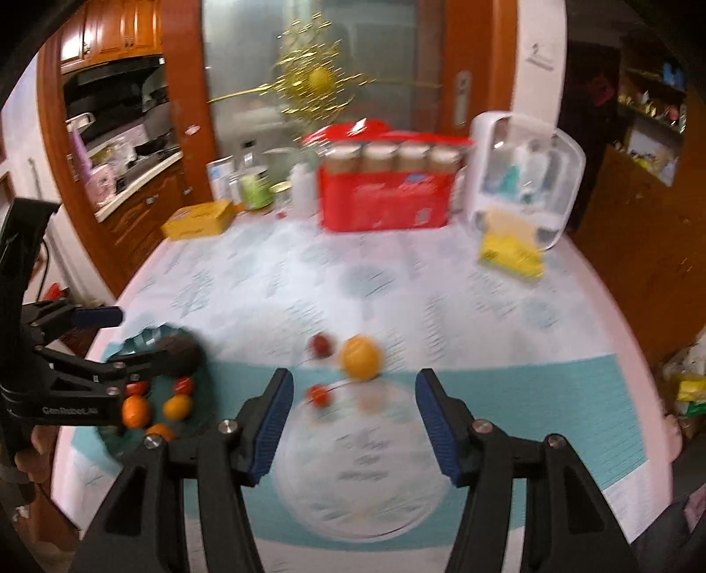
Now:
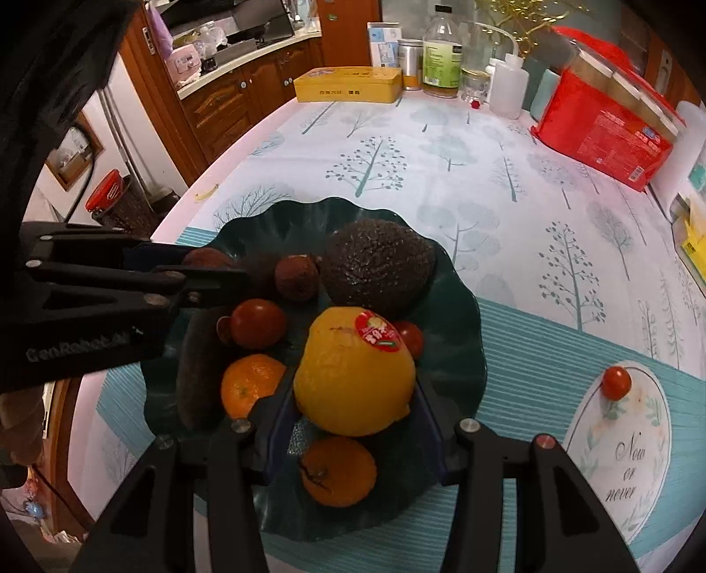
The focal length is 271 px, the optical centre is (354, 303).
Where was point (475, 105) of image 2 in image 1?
[280, 216]
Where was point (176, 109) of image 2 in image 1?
[97, 230]
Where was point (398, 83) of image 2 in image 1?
[227, 214]
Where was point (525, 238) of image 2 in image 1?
[268, 320]
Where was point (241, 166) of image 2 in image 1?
[134, 301]
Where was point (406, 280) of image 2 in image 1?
[178, 359]
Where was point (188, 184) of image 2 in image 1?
[113, 297]
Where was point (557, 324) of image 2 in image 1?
[278, 367]
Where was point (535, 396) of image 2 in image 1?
hidden
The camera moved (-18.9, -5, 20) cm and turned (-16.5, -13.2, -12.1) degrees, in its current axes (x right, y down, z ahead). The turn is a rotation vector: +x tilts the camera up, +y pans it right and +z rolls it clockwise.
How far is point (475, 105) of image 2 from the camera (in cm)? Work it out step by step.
Same point in image 1: (280, 216)
Lens distortion: too large to triangulate
Depth ≈ 34.5 cm
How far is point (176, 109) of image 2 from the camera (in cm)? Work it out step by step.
Same point in image 1: (97, 230)
Lens distortion: too large to triangulate
Depth ≈ 63.6 cm
